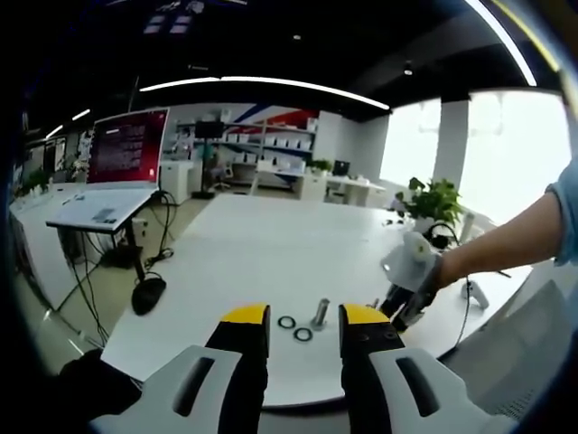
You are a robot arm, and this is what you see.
the point at (383, 325) observed depth ... 8 cm
the point at (440, 326) observed depth ... 32 cm
the point at (272, 137) observed depth ... 485 cm
the point at (394, 127) observed depth ... 358 cm
the point at (145, 282) observed depth ... 32 cm
the point at (162, 333) observed depth ... 24 cm
Euclidean the point at (383, 325)–the point at (147, 216) ... 372 cm
